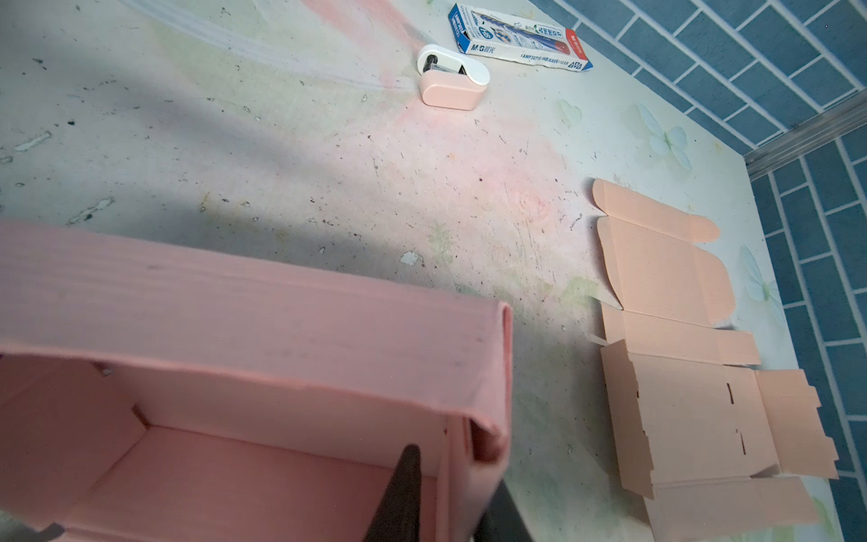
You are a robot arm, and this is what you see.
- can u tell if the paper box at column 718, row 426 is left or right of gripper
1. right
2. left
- 1
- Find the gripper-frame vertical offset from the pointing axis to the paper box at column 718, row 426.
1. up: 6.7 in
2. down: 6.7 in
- 2
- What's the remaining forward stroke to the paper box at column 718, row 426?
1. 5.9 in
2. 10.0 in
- 1
